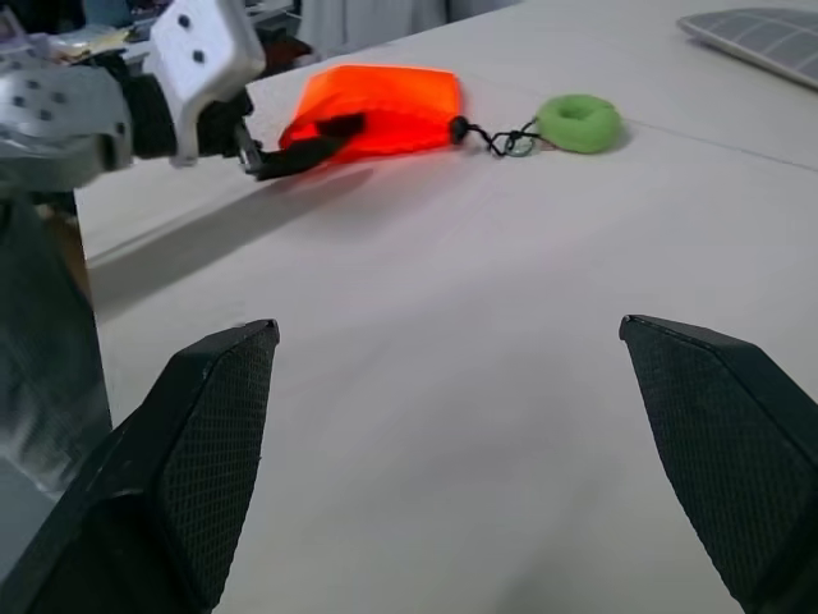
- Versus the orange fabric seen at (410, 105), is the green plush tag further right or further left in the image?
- right
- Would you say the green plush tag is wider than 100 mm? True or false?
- false
